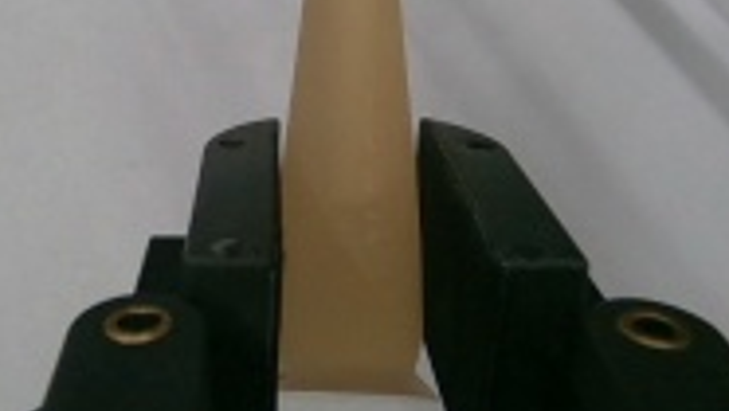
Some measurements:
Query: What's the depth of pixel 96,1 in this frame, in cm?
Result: 19.4 cm.
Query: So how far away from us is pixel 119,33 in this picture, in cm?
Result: 19.1 cm.
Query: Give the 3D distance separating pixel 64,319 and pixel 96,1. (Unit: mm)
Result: 77 mm.
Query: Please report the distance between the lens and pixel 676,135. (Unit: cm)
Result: 18.3 cm.
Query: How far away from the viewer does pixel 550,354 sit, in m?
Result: 0.073 m.
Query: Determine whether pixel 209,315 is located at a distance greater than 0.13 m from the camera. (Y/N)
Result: N.
